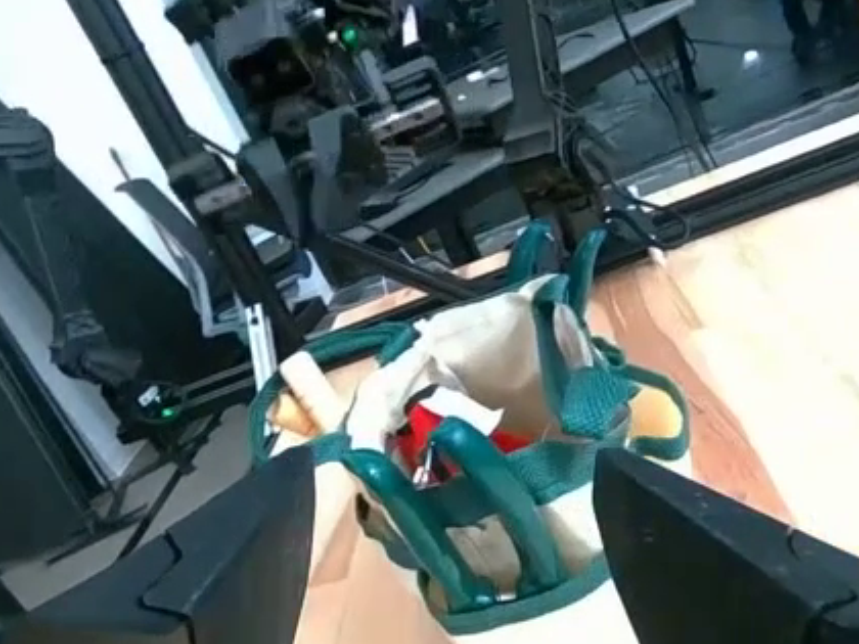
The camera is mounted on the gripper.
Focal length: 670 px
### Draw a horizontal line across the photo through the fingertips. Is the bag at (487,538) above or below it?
below

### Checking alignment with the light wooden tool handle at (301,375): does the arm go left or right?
left

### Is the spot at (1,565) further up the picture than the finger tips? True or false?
false

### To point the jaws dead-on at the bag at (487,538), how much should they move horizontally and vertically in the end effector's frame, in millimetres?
18 right, 83 down

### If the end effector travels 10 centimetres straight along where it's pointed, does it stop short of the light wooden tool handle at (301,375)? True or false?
true

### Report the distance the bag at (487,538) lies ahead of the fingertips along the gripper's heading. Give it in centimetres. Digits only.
9.7

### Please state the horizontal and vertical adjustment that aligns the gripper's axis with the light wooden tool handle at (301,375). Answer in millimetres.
60 left, 64 down

